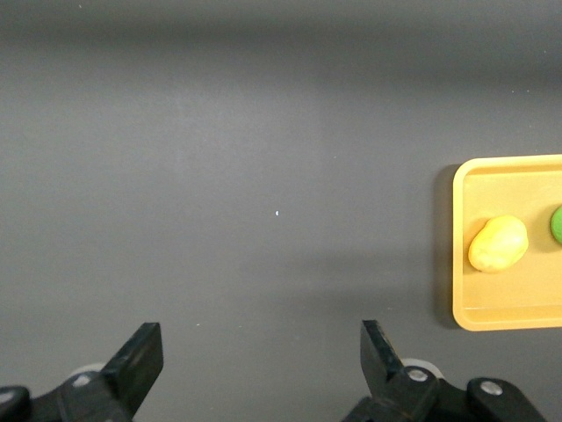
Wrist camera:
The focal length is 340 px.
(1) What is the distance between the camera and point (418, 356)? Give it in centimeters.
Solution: 55.4 cm
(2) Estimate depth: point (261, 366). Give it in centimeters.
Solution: 55.3 cm
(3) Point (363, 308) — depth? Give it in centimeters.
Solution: 54.6 cm
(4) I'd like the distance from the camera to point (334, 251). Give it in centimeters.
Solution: 53.6 cm
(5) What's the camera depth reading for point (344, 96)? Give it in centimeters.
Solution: 51.4 cm
